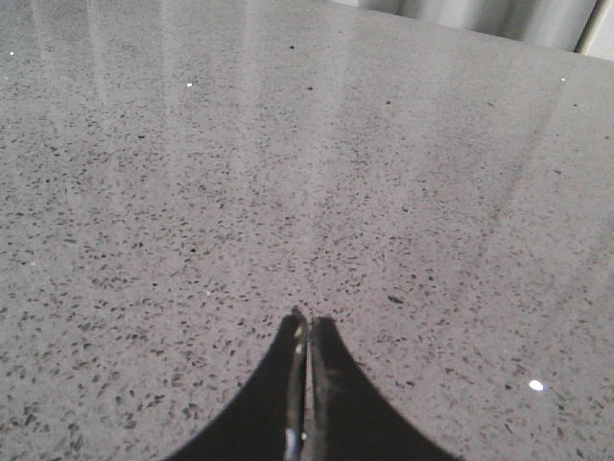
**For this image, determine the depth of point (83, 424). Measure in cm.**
13.2 cm

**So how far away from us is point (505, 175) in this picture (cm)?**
28.9 cm

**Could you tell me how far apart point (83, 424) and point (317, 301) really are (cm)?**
8.7 cm

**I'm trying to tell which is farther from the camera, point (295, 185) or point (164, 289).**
point (295, 185)

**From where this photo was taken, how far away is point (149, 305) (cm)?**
16.8 cm

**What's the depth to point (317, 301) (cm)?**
18.2 cm

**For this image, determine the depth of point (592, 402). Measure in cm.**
16.3 cm

